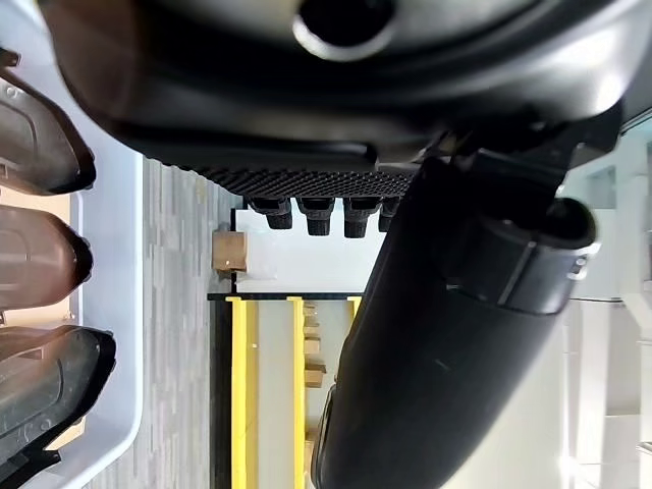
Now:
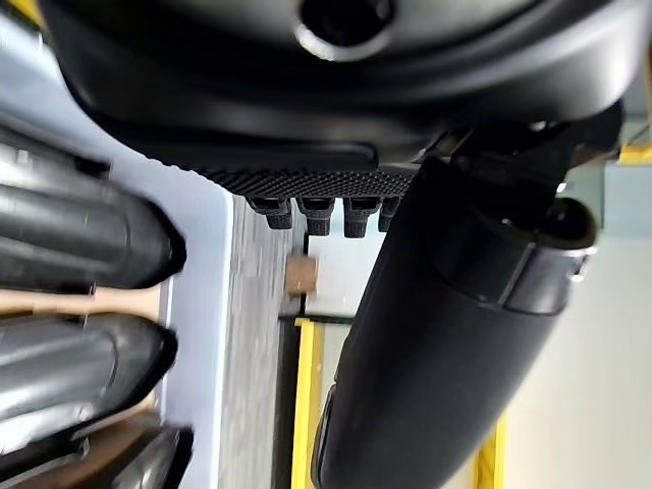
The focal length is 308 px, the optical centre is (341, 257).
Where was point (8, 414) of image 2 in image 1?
out of view
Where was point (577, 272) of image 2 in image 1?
on the gripper
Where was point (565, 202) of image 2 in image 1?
on the gripper
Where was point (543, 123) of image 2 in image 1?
on the gripper
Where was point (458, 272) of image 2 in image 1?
on the gripper
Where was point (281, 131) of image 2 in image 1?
on the gripper
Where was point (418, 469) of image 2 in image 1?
on the gripper
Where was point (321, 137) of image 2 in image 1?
on the gripper
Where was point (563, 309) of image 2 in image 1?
on the gripper
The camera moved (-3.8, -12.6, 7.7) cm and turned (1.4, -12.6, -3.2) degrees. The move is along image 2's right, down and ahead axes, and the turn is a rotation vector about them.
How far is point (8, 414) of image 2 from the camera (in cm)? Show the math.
Same point in image 1: out of view, so can't triangulate
Depth by eye: about 22.6 cm
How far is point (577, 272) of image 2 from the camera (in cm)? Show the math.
Same point in image 1: it moves with the camera, so can't triangulate
Depth by eye: about 4.6 cm
